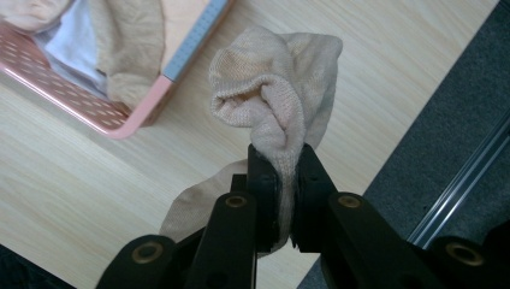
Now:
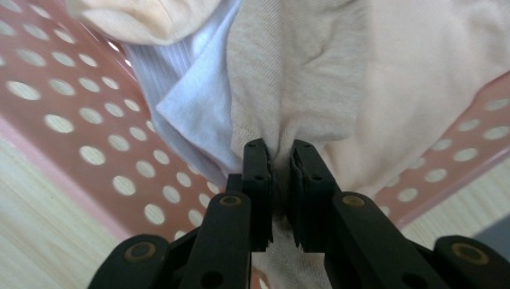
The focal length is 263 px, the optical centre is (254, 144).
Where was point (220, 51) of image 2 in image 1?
[74, 20]
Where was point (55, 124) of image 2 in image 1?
out of view
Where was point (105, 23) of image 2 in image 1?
[15, 21]
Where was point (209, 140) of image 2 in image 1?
[80, 65]
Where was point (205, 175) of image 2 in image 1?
[85, 89]
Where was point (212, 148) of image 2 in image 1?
[82, 68]
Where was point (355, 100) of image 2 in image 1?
[154, 34]
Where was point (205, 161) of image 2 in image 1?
[84, 82]
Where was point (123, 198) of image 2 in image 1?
[24, 71]
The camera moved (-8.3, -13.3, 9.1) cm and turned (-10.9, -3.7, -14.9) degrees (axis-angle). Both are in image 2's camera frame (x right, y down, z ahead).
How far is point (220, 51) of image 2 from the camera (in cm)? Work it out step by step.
In image 1: (74, 20)
Lens distortion: small
Without the rotation = (74, 20) rotated by (10.9, 3.7, 14.9) degrees = (123, -87)
Disparity in y = -87 - 51 = -138 px
Pixels from centre = -87 - 144 = -231 px
Depth = (focal length · move down - pixels from centre · move ahead) / disparity = (263 · (-13.3) - (-231) · 9.1) / (-138) = (-3497.9 - (-2102.1)) / (-138) = -1395.8 / (-138) = 10.1 cm
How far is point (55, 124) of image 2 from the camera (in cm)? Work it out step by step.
In image 1: out of view, so can't triangulate
Estimated depth ≈ 8.8 cm
